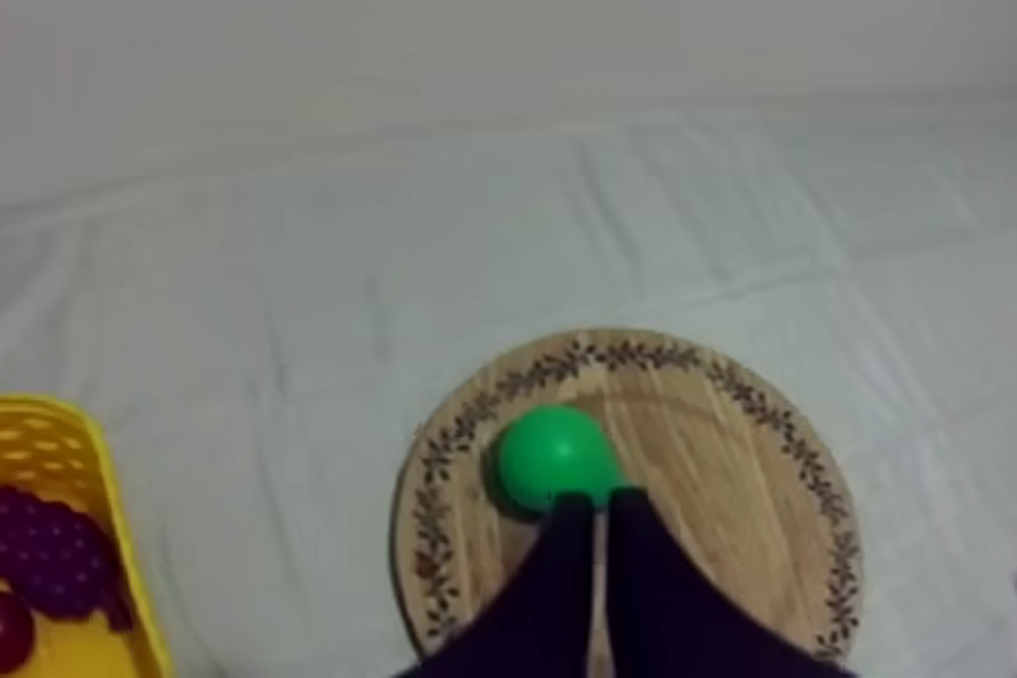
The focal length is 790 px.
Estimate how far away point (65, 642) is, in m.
0.360
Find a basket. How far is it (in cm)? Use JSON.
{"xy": [55, 434], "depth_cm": 36.6}
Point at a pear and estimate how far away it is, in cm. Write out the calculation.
Location: (556, 458)
Opposite edges: (497, 464), (612, 452)
Apparent span = √((612 − 497)² + (464 − 452)²) = 116 px
Actual span ≈ 7.1 cm
Distance from the camera = focal length × actual span ÷ apparent span = 790 × 7.1 ÷ 116 = 48.4 cm
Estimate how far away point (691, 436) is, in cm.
54.0
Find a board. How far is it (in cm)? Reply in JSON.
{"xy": [732, 506], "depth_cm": 51.9}
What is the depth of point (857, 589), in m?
0.496
